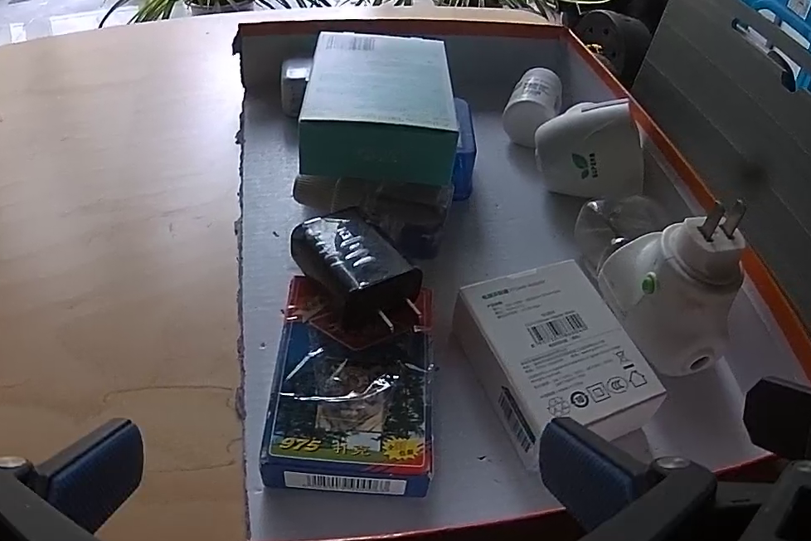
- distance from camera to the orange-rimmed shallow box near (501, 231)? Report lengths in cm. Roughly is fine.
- 30cm.
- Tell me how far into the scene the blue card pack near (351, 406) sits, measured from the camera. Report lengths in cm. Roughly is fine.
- 21cm.
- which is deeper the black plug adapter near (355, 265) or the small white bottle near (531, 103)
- The small white bottle.
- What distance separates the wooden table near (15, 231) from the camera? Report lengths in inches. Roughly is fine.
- 12in.
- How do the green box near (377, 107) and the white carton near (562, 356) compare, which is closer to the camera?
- The white carton.
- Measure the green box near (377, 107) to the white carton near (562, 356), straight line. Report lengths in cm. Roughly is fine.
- 13cm.
